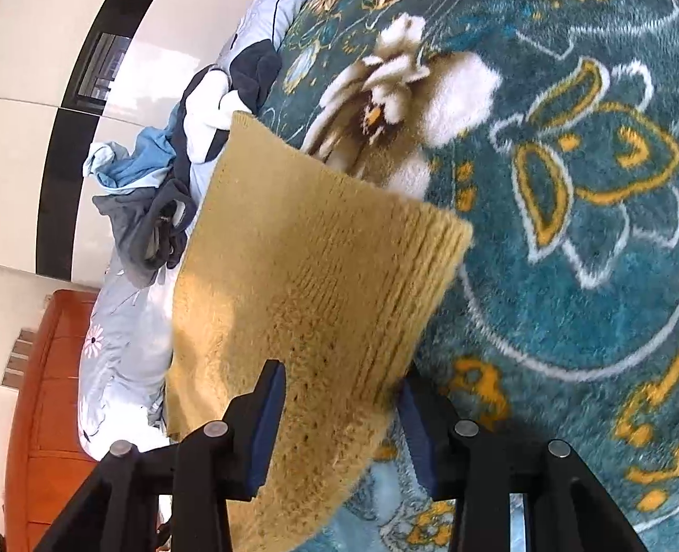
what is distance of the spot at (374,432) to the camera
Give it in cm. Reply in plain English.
Somewhere near 11.6 centimeters.
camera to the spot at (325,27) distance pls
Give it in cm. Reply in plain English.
Around 26.7 centimeters.
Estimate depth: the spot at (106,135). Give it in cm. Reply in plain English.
About 125.9 centimeters from the camera.
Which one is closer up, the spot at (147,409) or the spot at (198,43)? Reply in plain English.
The spot at (147,409) is closer to the camera.
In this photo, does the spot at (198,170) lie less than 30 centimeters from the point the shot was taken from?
No
